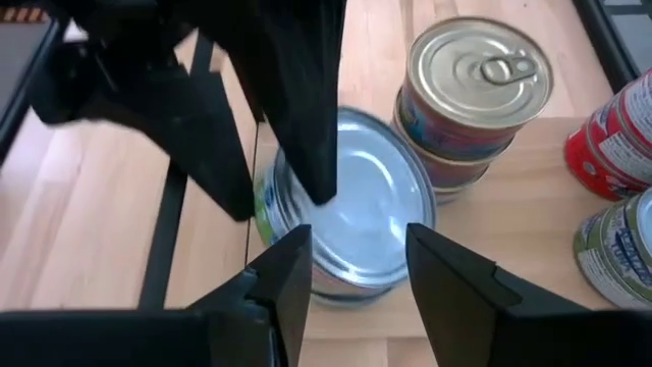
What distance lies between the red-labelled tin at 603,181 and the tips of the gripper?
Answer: 28.2 cm
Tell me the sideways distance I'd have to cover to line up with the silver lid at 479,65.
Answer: 8.2 cm right
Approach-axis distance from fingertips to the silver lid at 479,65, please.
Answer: 11.4 cm
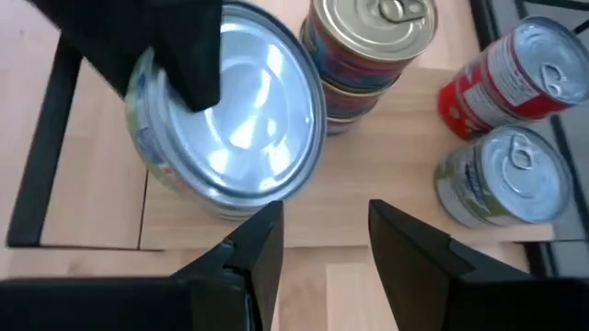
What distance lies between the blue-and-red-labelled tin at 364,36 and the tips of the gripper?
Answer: 13.0 cm
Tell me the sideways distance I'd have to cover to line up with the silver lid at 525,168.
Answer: 18.6 cm right
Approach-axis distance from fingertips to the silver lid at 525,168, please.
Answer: 14.0 cm
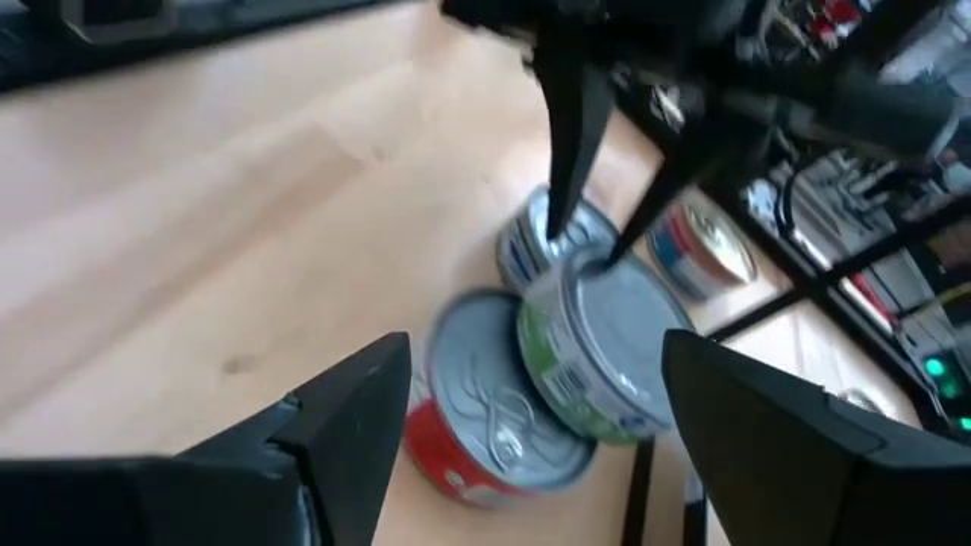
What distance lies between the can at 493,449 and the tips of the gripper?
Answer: 7.9 cm
